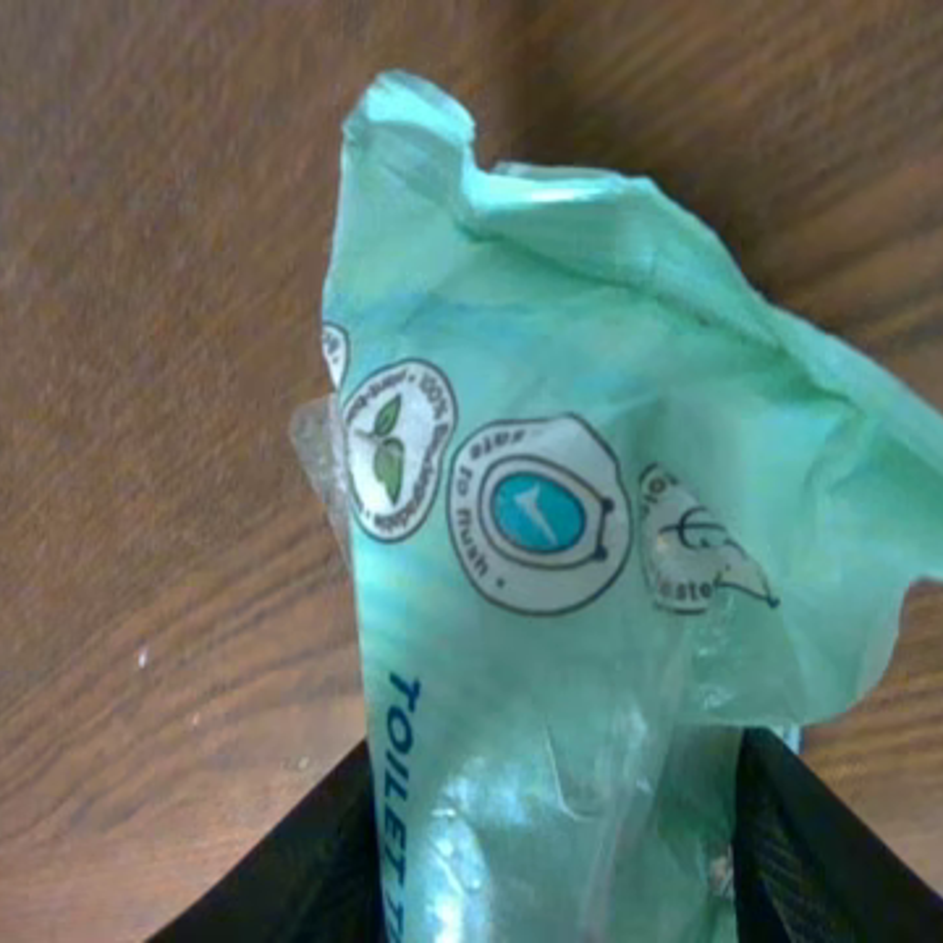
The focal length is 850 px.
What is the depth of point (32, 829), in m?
0.229
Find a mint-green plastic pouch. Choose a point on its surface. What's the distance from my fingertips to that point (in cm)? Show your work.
Where the fingertips would meet: pixel (568, 774), depth ≈ 9.5 cm
Mint-green plastic pouch: pixel (653, 493), depth ≈ 7.1 cm
Ahead = object depth − fingertip depth = 7.1 − 9.5 = -2.4 cm
Right of the fingertips ≈ 0.7 cm
Down from the fingertips ≈ -3.2 cm
Total distance = √(ahead² + right² + down²) = √((-2.4)² + 0.7² + (-3.2)²) = 4.1 cm
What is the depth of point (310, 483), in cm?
13.6
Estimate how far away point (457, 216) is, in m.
0.075
